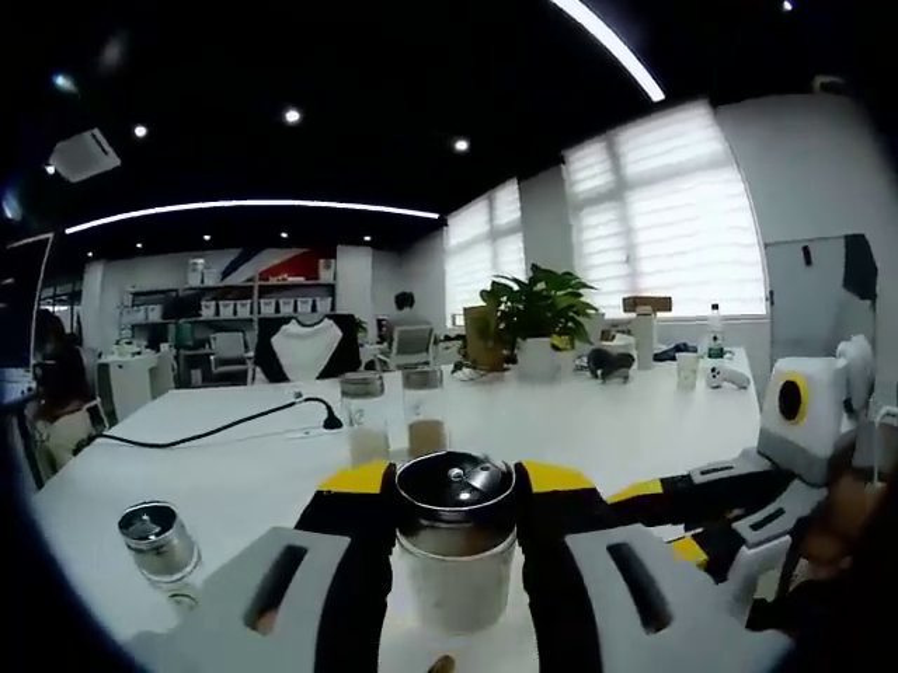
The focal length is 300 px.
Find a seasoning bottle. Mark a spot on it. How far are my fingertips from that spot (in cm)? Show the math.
Where the fingertips would meet: at (452, 447), depth ≈ 12.4 cm
Seasoning bottle: at (423, 384), depth ≈ 36.6 cm
Forward = object depth − fingertip depth = 36.6 − 12.4 = 24.2 cm
Right of the fingertips ≈ -4.2 cm
Down from the fingertips ≈ 1.3 cm
Straight-line distance = √(forward² + right² + down²) = √(24.2² + (-4.2)² + 1.3²) = 24.6 cm
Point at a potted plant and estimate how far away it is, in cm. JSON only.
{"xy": [543, 307], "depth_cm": 84.9}
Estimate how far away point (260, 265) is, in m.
4.282
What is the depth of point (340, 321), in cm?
116.5
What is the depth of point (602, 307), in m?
2.347
